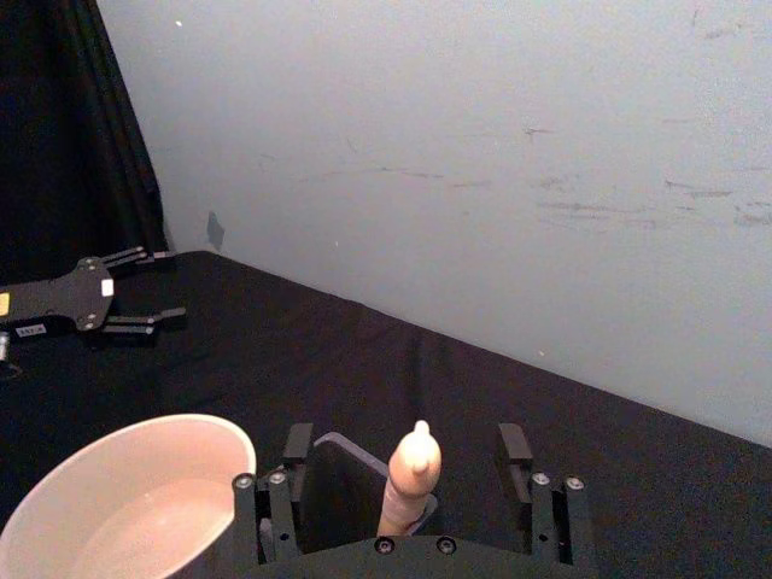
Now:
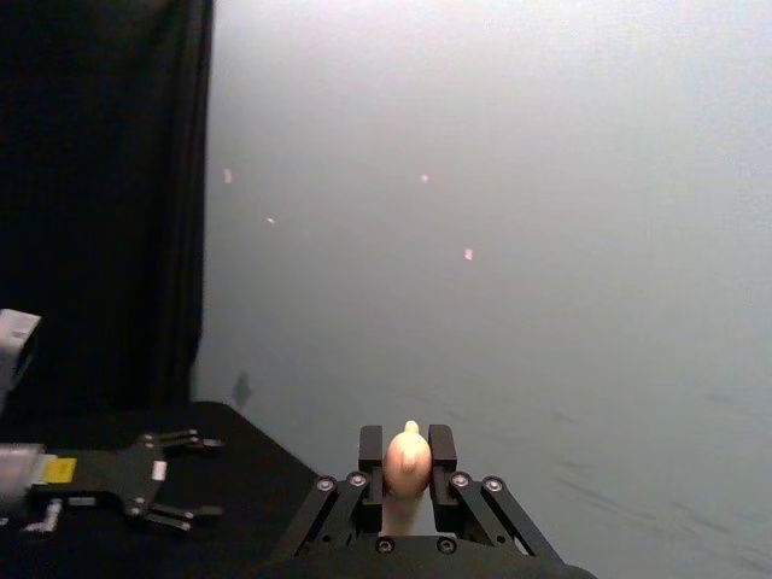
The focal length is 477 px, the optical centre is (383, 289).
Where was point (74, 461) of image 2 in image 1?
[7, 295]
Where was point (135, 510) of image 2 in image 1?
[89, 325]
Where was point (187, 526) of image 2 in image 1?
[150, 330]
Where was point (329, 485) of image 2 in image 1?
on the gripper
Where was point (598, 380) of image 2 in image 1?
[573, 73]
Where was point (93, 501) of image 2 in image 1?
[43, 328]
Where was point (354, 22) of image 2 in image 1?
out of view
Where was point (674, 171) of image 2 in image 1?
out of view
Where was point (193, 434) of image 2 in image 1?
[140, 251]
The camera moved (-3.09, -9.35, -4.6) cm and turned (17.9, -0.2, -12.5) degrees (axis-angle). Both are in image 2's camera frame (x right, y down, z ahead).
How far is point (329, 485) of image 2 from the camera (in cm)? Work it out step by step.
Same point in image 1: it moves with the camera, so can't triangulate
Depth ≈ 13.6 cm
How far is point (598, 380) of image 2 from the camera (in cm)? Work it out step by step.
Same point in image 1: (573, 73)
Lens distortion: small
Corrected for the turn = (573, 73) rotated by (-17.9, 0.2, 12.5) degrees = (585, 275)
Parallax in y = 275 - 380 = -105 px
Pixels from centre = 275 - 289 = -14 px
Depth = (focal length * move down - pixels from centre * move ahead) / parallax = (477 * (-9.35) - (-14) * (-4.6)) / (-105) = (-4459.95 - 64.4) / (-105) = -4524.35 / (-105) = 43.1 cm
